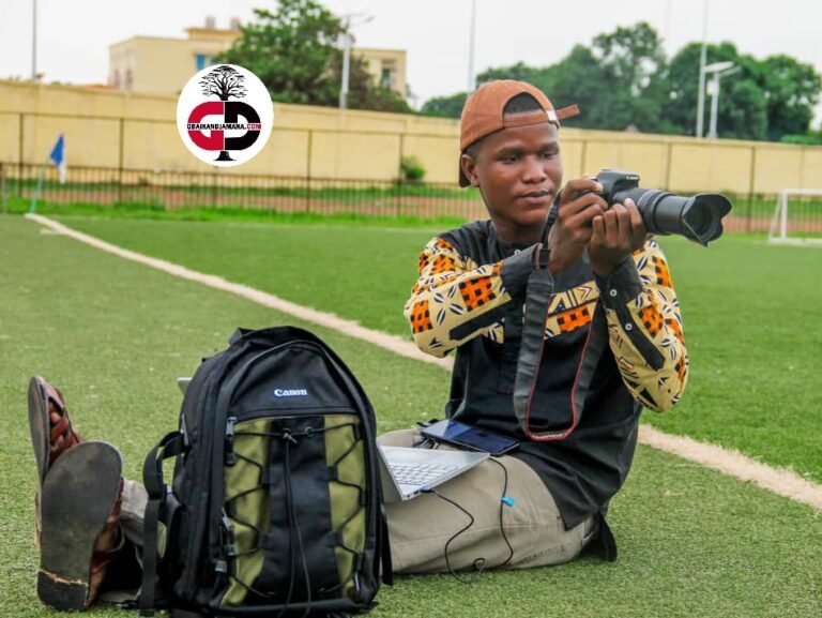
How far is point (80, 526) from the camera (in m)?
2.973
